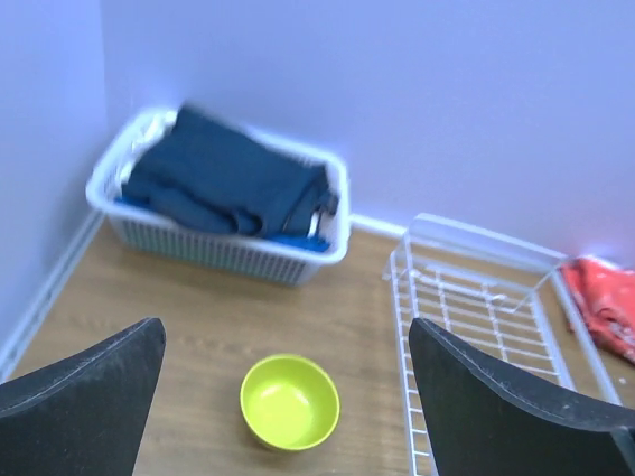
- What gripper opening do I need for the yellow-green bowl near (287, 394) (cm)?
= 11.1
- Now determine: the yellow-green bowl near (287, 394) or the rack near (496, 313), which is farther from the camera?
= rack
